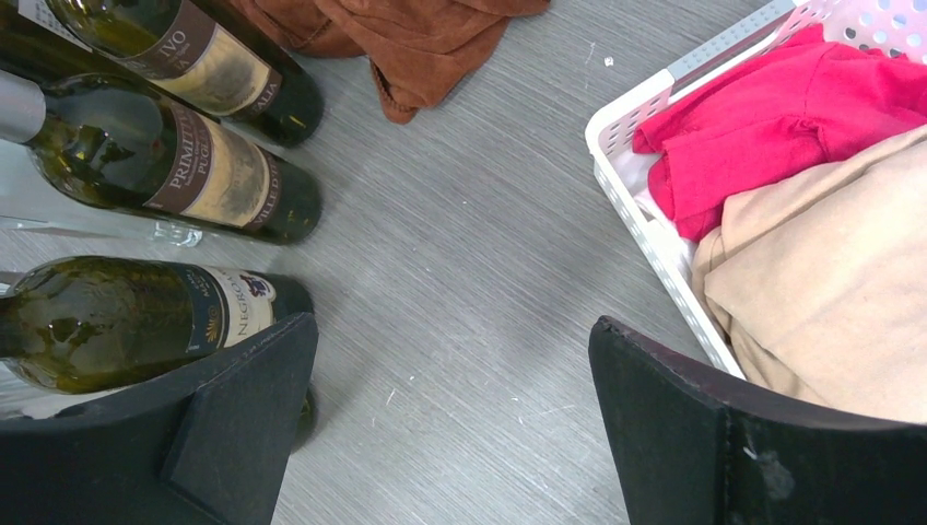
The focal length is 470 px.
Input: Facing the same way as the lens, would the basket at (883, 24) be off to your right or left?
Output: Right.
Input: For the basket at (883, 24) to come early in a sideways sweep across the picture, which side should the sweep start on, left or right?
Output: Right.
